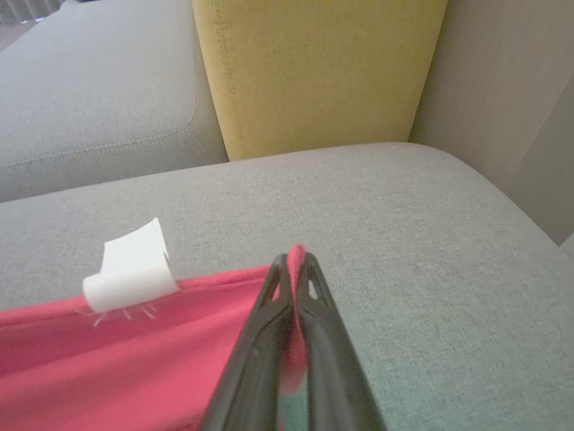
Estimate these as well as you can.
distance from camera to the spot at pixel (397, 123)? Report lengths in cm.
46.6 cm

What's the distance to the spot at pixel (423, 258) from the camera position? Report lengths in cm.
22.9 cm

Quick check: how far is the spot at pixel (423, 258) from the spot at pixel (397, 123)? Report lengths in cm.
30.2 cm

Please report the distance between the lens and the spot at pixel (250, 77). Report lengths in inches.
14.8 in

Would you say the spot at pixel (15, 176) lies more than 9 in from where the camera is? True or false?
true

